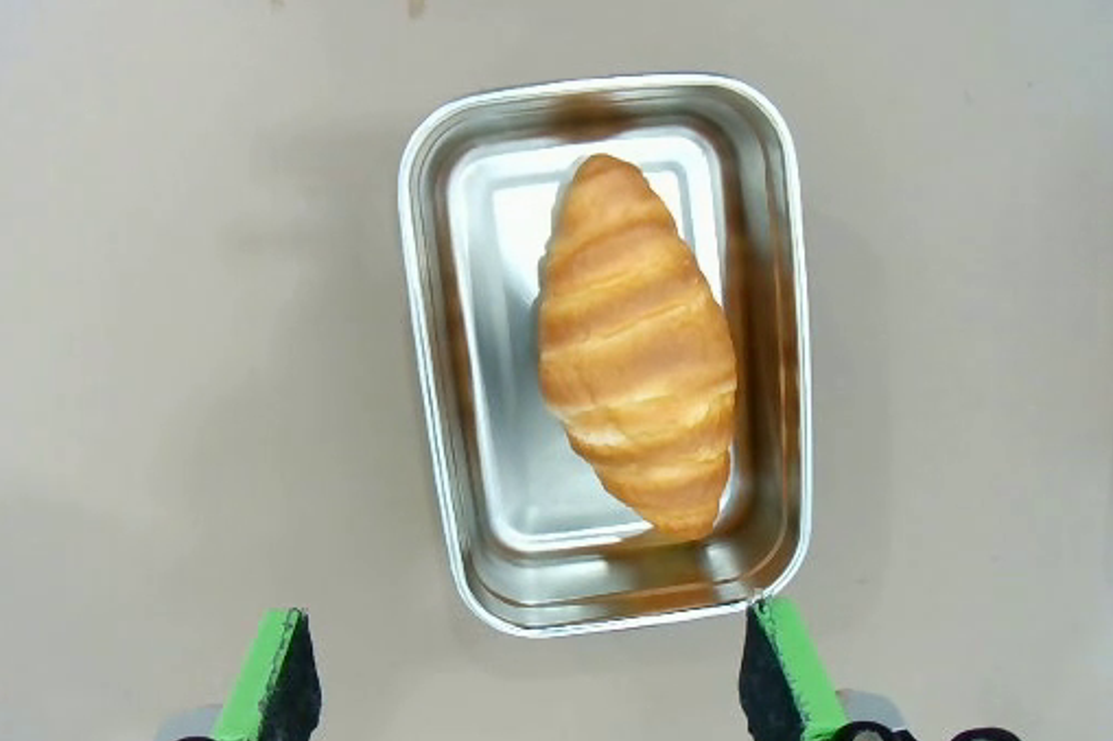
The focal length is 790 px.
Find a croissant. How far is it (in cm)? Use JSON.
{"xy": [635, 348], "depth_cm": 25.8}
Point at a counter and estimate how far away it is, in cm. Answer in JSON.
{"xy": [90, 307], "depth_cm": 30.1}
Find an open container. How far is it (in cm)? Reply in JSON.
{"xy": [438, 416], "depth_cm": 26.1}
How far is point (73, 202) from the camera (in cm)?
28.9
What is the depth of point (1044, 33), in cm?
26.6
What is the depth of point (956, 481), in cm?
31.8
